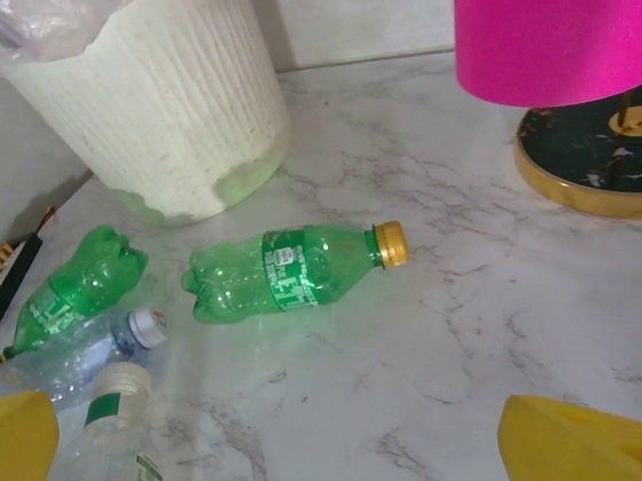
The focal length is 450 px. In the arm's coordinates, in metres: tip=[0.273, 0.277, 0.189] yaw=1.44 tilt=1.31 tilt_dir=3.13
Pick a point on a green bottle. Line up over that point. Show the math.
Green bottle: pixel (276, 271)
Spot straight below the gripper: below the image
Offset right in the image ≈ -0.048 m
Offset up in the image ≈ 0.168 m
Image right, in the arm's axes = (cos(yaw), sin(yaw)) = (cos(1.44), sin(1.44)) = (0.130, 0.991)
Image up, in the arm's axes = (-sin(yaw), cos(yaw)) = (-0.991, 0.130)
Move = offset right × image right + offset up × image up = -0.048 × (0.130, 0.991) + 0.168 × (-0.991, 0.130) = (-0.173, -0.026) m
New position = tip + move = (0.273, 0.277) + (-0.173, -0.026) = (0.100, 0.251) m
Distance to move = √((-0.173)² + (-0.026)²) = 0.175 m
Lined up already (within 0.02 m)? 0.175 ≥ 0.02, so no
